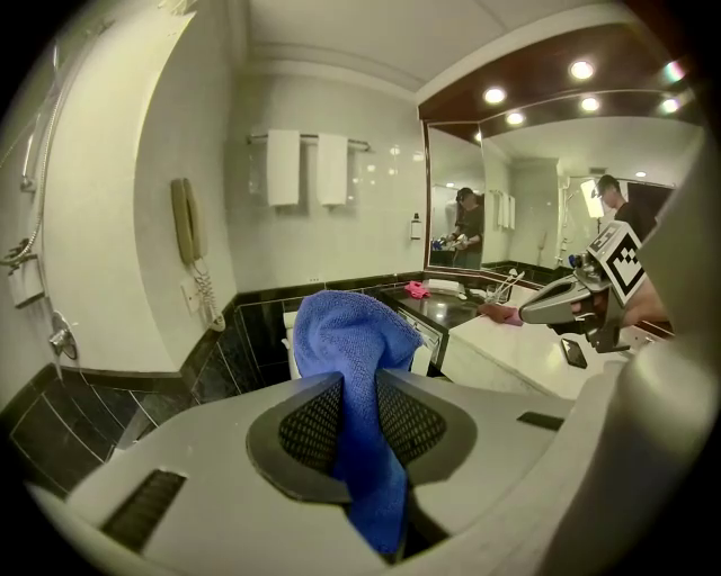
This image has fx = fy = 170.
[request] Depth reading at the blue cloth at (353, 339)?
[reply] About 4.2 inches.
[request] Depth reading at the spot at pixel (327, 329)?
[reply] About 4.3 inches.
[request] Depth reading at the spot at pixel (359, 189)?
[reply] About 33.5 inches.
[request] Depth reading at the spot at pixel (380, 172)?
[reply] About 34.0 inches.
[request] Depth reading at the spot at pixel (328, 141)?
[reply] About 25.6 inches.
[request] Depth reading at the spot at pixel (447, 249)?
[reply] About 42.2 inches.
